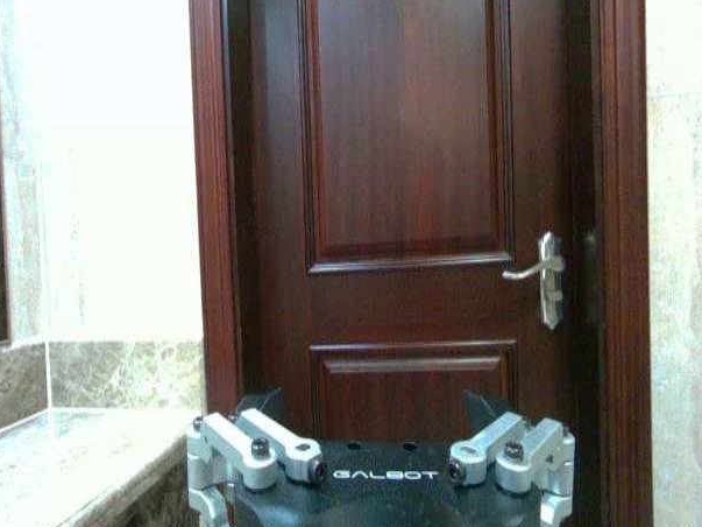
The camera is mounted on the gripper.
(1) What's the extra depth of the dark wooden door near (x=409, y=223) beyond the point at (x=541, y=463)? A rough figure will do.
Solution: by 27 inches
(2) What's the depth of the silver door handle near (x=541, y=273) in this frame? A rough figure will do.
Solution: I'd say 30 inches.
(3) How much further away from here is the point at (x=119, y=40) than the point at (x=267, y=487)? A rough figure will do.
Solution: 27 inches behind.
